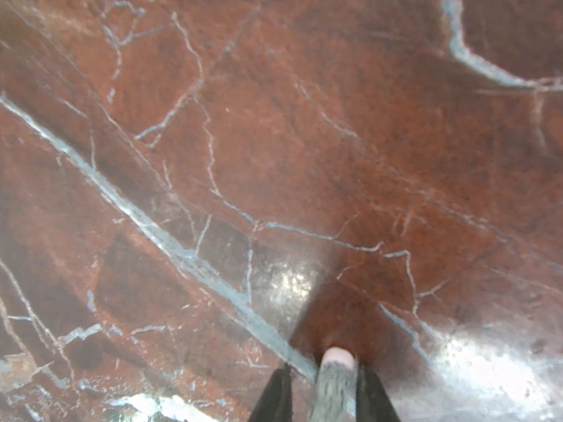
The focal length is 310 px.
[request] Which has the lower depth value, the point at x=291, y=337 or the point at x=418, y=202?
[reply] Closer: the point at x=418, y=202
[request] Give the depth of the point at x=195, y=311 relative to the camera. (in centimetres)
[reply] About 10.9 cm from the camera.
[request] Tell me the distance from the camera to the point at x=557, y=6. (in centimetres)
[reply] I'd say 5.4 cm.
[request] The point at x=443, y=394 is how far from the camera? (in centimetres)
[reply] Its depth is about 8.6 cm.
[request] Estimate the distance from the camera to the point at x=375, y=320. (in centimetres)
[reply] Depth: 8.7 cm.
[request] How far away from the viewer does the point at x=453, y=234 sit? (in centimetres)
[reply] The point at x=453, y=234 sits about 7.3 cm away.
